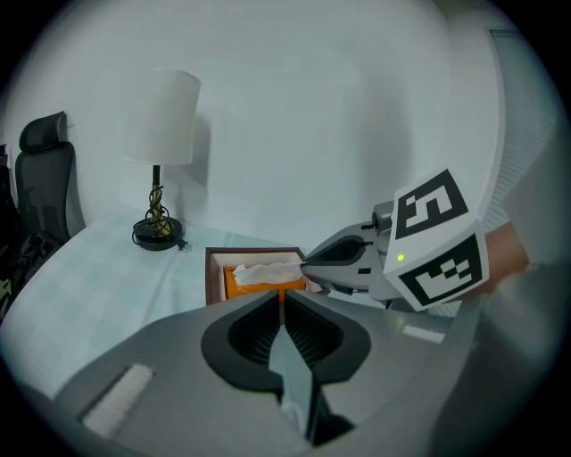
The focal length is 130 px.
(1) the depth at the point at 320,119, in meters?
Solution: Roughly 0.300 m.
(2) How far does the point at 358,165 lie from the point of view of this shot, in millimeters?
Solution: It's roughly 379 mm from the lens.
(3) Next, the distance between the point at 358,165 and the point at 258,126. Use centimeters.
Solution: About 32.0 cm, straight-line.
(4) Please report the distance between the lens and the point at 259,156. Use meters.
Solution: That's 0.328 m.
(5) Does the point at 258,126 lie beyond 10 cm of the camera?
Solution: Yes
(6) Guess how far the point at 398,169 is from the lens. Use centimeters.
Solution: Close to 40.3 cm.
